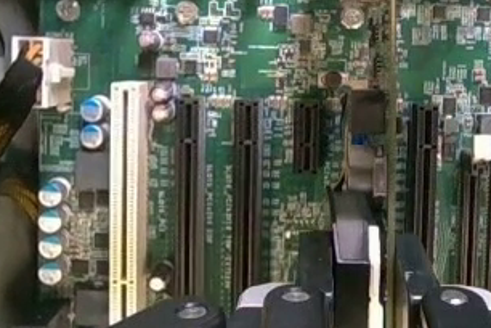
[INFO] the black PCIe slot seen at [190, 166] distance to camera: 221mm
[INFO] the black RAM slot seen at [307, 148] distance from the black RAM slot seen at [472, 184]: 60mm
